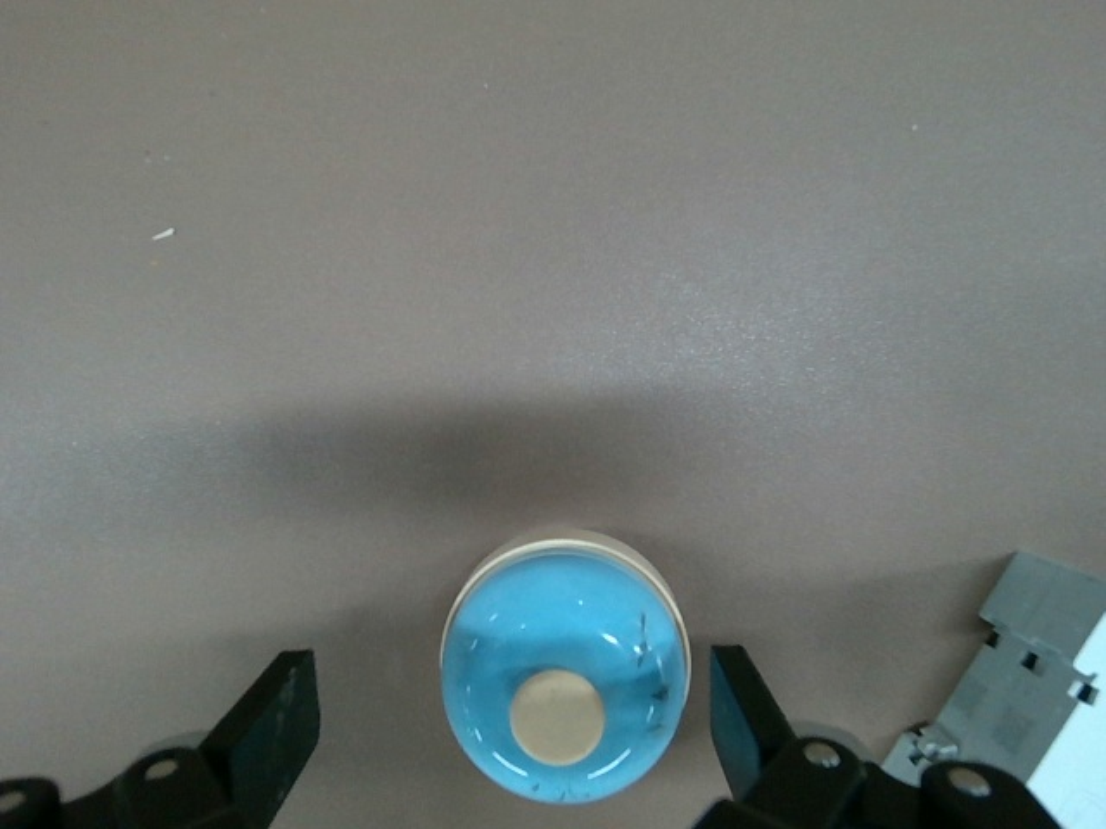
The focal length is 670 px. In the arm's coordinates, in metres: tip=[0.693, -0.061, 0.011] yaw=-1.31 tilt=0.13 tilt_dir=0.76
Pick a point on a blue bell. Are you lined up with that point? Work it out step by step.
Blue bell: pixel (567, 676)
Where the gripper would land: (512, 660)
Gap right in the image ≈ 0.014 m
Gap up in the image ≈ 0.006 m (as if seen from straight overhead; perspective puts the point's pixel below the landing spot)
Image right, in the arm's axes = (cos(yaw), sin(yaw)) = (cos(-1.31), sin(-1.31)) = (0.258, -0.966)
Image up, in the arm's axes = (-sin(yaw), cos(yaw)) = (0.966, 0.258)
Move = gap right * image right + gap up * image up = 0.014 * (0.258, -0.966) + 0.006 * (0.966, 0.258) = (0.009, -0.012) m
New position = tip + move = (0.693, -0.061) + (0.009, -0.012) = (0.702, -0.073) m
Distance to move = sqrt(0.009^2 + (-0.012)^2) = 0.015 m
Lined up (within 0.02 m)? 0.015 < 0.02, so yes
